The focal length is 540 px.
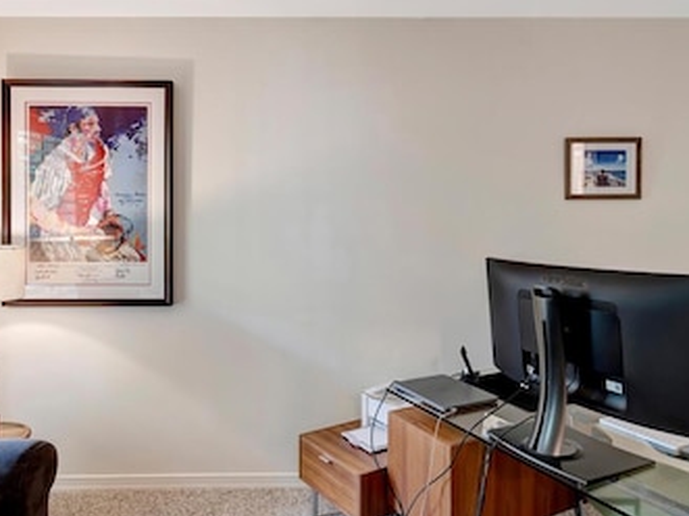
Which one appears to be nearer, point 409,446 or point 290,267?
point 409,446

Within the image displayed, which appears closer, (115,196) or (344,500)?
(344,500)

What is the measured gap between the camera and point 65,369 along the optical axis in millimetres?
2891

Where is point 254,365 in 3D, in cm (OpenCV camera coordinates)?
(-44, 53, 283)

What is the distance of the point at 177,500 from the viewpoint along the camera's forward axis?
277 cm

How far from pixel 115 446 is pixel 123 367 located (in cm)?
40

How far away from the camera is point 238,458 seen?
287 centimetres

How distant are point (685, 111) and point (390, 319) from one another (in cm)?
182

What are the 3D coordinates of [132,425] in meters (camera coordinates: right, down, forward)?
(-1.04, 0.83, 2.90)

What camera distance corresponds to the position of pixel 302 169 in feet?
8.97

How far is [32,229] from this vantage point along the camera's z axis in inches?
112

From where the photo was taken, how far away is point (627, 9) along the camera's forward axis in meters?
2.41

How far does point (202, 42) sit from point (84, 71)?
23.9 inches

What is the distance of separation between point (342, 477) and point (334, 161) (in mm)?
1454

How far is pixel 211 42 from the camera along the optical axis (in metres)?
2.73

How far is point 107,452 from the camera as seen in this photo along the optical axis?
291 cm

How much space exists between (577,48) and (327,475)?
2.32 m

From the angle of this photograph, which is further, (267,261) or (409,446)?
(267,261)

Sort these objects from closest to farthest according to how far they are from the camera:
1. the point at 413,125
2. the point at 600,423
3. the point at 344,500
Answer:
the point at 600,423 < the point at 344,500 < the point at 413,125

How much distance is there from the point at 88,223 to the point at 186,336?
2.40ft

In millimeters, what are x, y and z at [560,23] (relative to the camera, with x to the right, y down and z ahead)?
(1091, -1178, 2540)

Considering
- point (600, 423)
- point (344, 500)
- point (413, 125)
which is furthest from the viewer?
point (413, 125)

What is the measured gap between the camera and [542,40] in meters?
2.56
